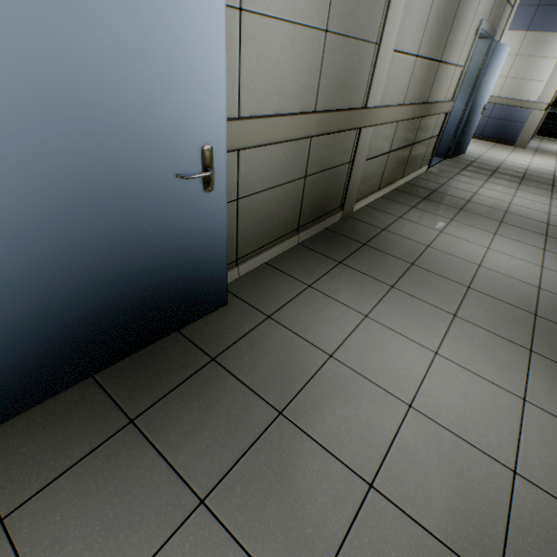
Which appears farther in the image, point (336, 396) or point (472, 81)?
point (472, 81)

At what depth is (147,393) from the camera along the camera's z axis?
61.7 inches

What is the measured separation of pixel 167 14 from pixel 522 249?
3880 mm

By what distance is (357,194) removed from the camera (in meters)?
3.71

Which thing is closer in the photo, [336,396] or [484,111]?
[336,396]

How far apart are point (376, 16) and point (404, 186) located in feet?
9.03

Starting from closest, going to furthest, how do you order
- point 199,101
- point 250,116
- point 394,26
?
point 199,101 → point 250,116 → point 394,26

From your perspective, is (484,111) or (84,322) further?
(484,111)

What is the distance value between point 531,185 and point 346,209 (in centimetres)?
448

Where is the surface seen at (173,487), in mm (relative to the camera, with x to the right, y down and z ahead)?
(-425, 851, 1242)

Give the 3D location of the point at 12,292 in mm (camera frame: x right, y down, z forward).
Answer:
(-989, 53, 1151)

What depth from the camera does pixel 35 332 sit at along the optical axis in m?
1.28

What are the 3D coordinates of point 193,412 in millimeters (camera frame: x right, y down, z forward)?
(-415, 663, 1505)

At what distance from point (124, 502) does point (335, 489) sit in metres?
0.84

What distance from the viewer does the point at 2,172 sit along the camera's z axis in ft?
3.21

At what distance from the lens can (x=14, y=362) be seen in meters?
1.27

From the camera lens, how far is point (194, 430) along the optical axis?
1438mm

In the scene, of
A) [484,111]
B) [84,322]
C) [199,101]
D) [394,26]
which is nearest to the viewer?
[199,101]

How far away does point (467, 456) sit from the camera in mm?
1447

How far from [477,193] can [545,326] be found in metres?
3.30

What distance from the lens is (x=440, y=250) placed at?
3.16m

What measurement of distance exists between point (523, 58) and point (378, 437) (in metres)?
11.1

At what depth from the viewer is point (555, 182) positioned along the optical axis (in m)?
5.97
